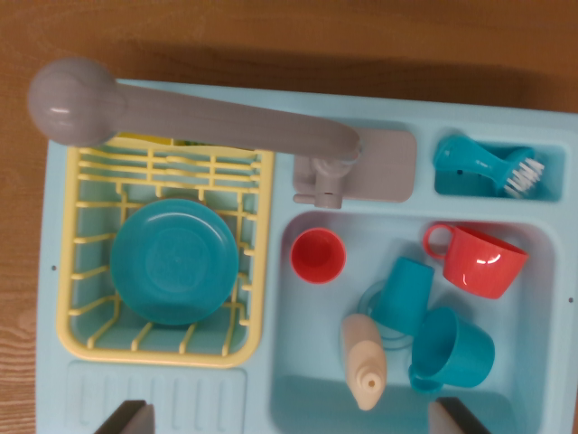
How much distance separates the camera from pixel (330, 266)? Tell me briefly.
Roughly 431 mm from the viewpoint.
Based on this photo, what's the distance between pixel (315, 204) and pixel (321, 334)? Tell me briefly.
Estimated: 151 mm.
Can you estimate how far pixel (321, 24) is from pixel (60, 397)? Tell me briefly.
That's roughly 358 mm.
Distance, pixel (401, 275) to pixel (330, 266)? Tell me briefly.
Straight line: 56 mm.
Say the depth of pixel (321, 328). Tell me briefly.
455 mm, roughly.
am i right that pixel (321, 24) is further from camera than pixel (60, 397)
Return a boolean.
True
